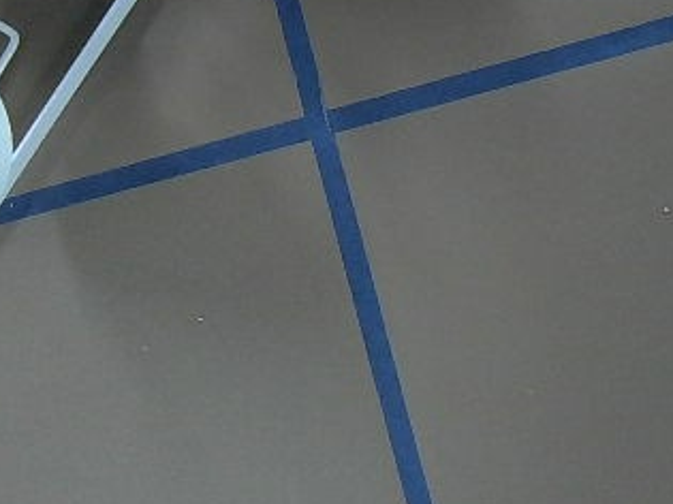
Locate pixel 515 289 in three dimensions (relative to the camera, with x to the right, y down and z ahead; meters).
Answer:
(0.071, 0.015, 0.391)

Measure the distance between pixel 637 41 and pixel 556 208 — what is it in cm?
7.3

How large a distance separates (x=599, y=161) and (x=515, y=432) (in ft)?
0.369

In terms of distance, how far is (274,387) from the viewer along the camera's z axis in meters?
0.402

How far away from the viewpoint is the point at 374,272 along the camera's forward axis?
0.395 meters

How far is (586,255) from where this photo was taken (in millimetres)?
387

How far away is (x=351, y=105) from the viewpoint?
1.278 feet

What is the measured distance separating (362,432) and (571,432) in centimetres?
8.3

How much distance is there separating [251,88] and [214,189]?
0.138 feet

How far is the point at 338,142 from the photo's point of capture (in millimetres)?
391

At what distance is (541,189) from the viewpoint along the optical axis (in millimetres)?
386

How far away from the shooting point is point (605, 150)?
38.3cm

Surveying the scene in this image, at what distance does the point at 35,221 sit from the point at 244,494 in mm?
136

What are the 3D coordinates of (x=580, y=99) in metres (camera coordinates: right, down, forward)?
(0.096, -0.060, 0.382)

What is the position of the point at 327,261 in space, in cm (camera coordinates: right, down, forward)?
(-0.3, 0.4, 39.6)

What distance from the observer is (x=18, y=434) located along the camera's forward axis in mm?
411

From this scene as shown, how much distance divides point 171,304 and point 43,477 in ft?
0.281

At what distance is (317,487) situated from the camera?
15.89 inches
